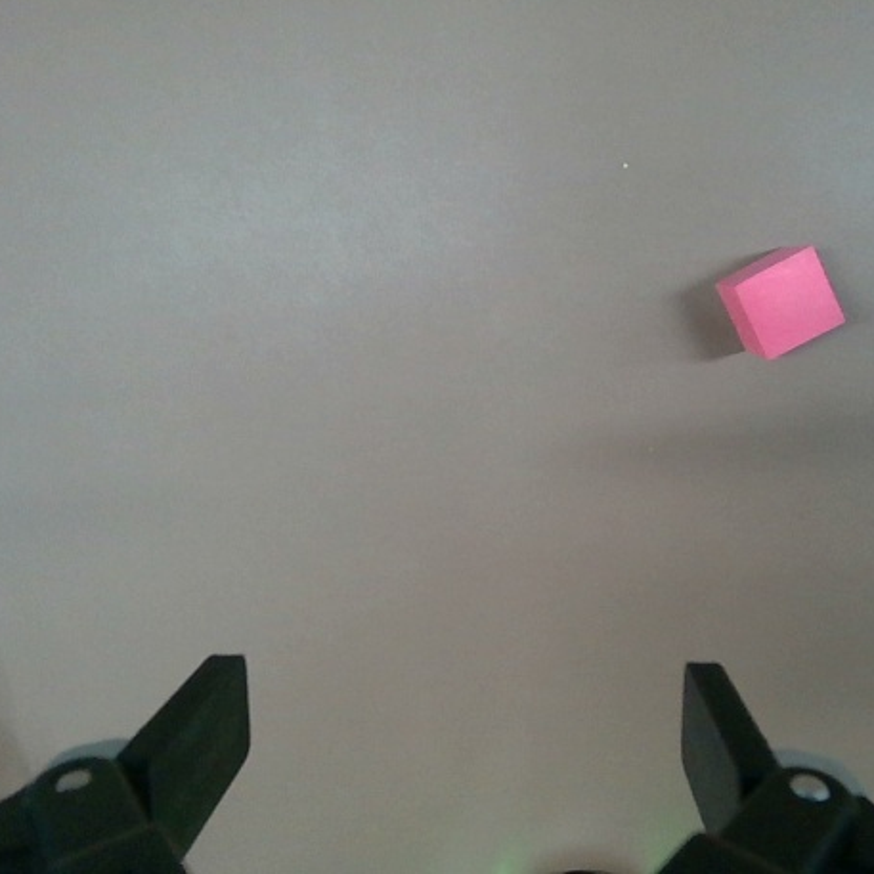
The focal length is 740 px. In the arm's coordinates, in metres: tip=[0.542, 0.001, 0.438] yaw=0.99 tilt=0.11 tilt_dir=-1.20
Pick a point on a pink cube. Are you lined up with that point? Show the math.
Pink cube: at (781, 301)
Where the gripper would land: (534, 403)
Error right in the picture ≈ 0.175 m
Error up in the picture ≈ 0.079 m
Picture right, in the arm's axes = (cos(yaw), sin(yaw)) = (cos(0.99), sin(0.99)) = (0.549, 0.836)
Picture up, in the arm's axes = (-sin(yaw), cos(yaw)) = (-0.836, 0.549)
Move = error right × picture right + error up × picture up = 0.175 × (0.549, 0.836) + 0.079 × (-0.836, 0.549) = (0.030, 0.190) m
Target = tip + move = (0.542, 0.001) + (0.030, 0.190) = (0.572, 0.191) m
Distance to move = √(0.030² + 0.190²) = 0.192 m
Lined up (within 0.02 m)? 0.192 ≥ 0.02, so no
